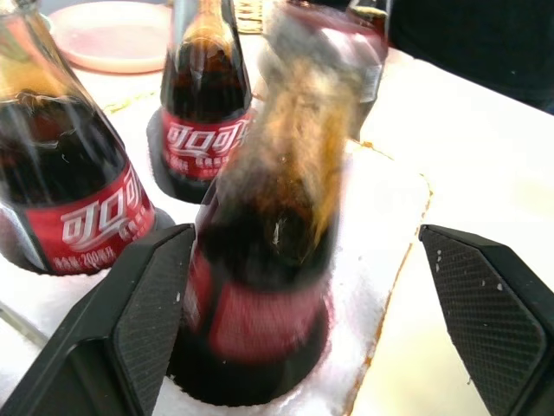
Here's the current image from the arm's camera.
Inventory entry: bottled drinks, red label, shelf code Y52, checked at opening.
Question: Depth reading at the bottle near (268, 259)?
Answer: ~95 millimeters

Question: How far away from the viewer does the spot at pixel (478, 100) sit?
Answer: ~526 millimeters

Question: How far back from the lens is the spot at pixel (28, 22)?
Answer: ~90 millimeters

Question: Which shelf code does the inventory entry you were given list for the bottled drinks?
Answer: The entry lists shelf code Y52 for the bottled drinks.

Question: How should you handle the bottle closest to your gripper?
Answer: Grip it firmly but gently around its body and keep it upright, since it looks like glass and holds dark liquid.

Question: Is the spot at pixel (228, 45) or the spot at pixel (257, 246) the nearer one?
Answer: the spot at pixel (257, 246)

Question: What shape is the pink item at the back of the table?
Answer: Round and shallow, like a plate

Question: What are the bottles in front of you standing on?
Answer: A white surface

